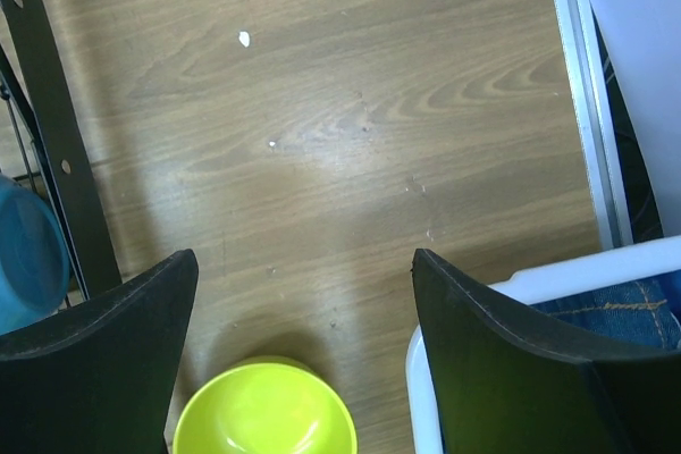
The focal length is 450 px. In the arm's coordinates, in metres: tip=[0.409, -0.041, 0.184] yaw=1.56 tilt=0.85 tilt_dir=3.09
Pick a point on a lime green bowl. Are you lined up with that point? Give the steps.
Lime green bowl: at (266, 415)
Spot straight below the gripper: (300, 223)
Gap right in the picture ≈ -0.026 m
Gap up in the picture ≈ -0.137 m
Picture right, in the arm's axes = (cos(yaw), sin(yaw)) = (cos(1.56), sin(1.56)) = (0.011, 1.000)
Picture up, in the arm's axes = (-sin(yaw), cos(yaw)) = (-1.000, 0.011)
Move = gap right × picture right + gap up × picture up = -0.026 × (0.011, 1.000) + (-0.137) × (-1.000, 0.011) = (0.137, -0.028) m
New position = tip + move = (0.409, -0.041) + (0.137, -0.028) = (0.546, -0.069) m
Length of the move = √(0.137² + (-0.028)²) = 0.140 m
Lined up (within 0.02 m)? 0.140 ≥ 0.02, so no
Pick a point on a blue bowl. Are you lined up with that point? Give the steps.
Blue bowl: at (11, 255)
Spot straight below the gripper: (300, 223)
Gap right in the picture ≈ -0.149 m
Gap up in the picture ≈ -0.010 m
Picture right, in the arm's axes = (cos(yaw), sin(yaw)) = (cos(1.56), sin(1.56)) = (0.011, 1.000)
Picture up, in the arm's axes = (-sin(yaw), cos(yaw)) = (-1.000, 0.011)
Move = gap right × picture right + gap up × picture up = -0.149 × (0.011, 1.000) + (-0.010) × (-1.000, 0.011) = (0.008, -0.149) m
New position = tip + move = (0.409, -0.041) + (0.008, -0.149) = (0.417, -0.190) m
Length of the move = √(0.008² + (-0.149)²) = 0.149 m
Lined up (within 0.02 m)? 0.149 ≥ 0.02, so no
